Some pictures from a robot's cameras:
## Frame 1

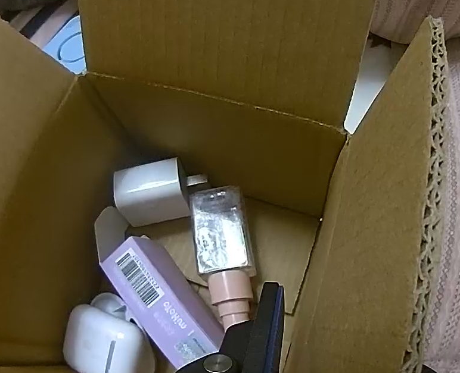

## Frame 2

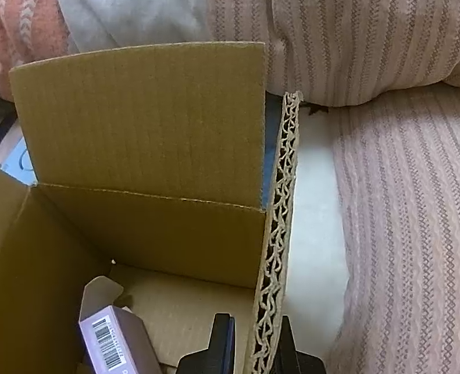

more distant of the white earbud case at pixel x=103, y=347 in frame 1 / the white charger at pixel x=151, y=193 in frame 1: the white charger
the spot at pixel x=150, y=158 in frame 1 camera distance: 24.4 centimetres
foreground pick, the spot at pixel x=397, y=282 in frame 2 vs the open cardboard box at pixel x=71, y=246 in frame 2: the spot at pixel x=397, y=282 in frame 2
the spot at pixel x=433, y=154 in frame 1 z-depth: 6.2 centimetres
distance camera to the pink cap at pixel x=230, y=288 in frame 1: 20.8 centimetres
